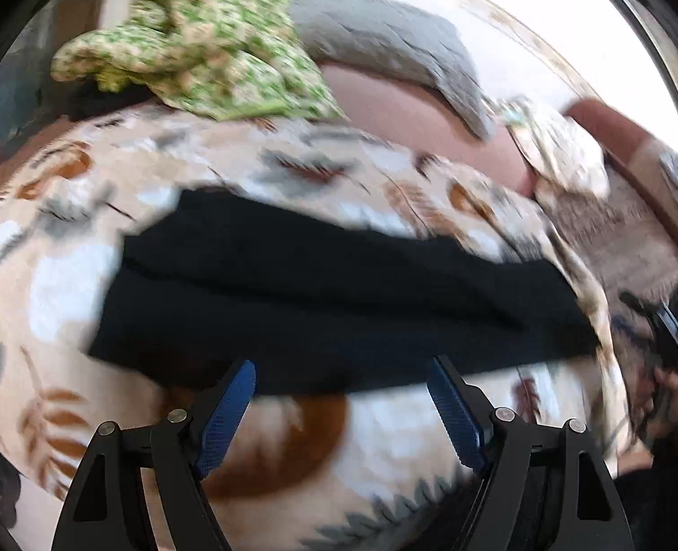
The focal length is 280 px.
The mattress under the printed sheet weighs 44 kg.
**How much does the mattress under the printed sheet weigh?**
The mattress weighs 44 kg.

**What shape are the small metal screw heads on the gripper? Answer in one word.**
Round

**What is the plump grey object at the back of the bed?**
It is a pillow.

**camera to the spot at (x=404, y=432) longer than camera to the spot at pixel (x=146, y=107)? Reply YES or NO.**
NO

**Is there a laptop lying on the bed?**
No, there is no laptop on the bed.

